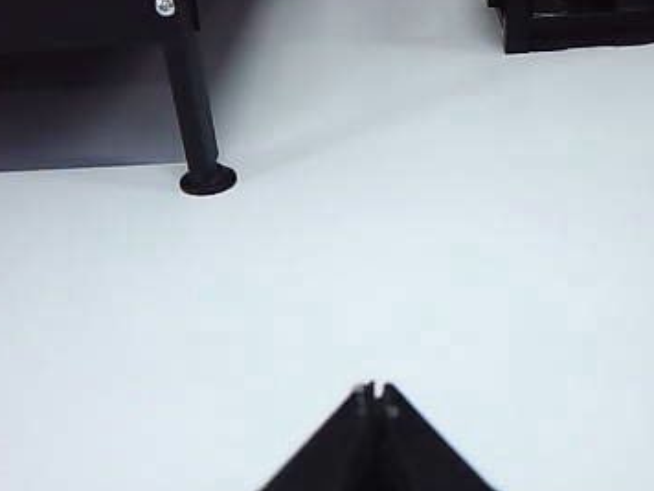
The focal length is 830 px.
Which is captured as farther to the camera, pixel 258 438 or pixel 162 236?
pixel 162 236

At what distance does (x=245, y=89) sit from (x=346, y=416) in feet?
1.46

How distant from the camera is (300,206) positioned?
404 mm

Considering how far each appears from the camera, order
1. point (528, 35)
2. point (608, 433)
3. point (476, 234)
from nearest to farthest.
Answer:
point (608, 433), point (476, 234), point (528, 35)

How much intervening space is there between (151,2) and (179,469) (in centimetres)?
20.6

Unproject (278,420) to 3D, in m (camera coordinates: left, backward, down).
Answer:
(0.016, -0.283, 0.059)

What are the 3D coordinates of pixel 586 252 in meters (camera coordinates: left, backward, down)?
(-0.110, -0.347, 0.003)

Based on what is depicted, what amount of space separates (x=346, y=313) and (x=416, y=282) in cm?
3.4

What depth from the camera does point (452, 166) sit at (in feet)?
1.39

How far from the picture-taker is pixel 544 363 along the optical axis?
0.29 metres

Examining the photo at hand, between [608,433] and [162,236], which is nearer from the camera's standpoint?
[608,433]

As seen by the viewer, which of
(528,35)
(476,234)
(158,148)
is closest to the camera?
(476,234)

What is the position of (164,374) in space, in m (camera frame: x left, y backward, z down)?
(0.059, -0.309, 0.047)

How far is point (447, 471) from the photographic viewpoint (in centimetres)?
9.8

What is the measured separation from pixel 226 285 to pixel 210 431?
0.276 feet

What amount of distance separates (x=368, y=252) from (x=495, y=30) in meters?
0.30

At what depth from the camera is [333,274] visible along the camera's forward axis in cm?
35.2

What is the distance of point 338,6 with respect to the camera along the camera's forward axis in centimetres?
67.6

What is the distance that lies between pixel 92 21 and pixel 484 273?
7.96 inches

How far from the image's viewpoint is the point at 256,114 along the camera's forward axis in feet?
1.65

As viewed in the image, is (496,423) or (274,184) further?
(274,184)

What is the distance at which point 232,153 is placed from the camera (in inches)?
18.12

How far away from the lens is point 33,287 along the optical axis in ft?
1.20
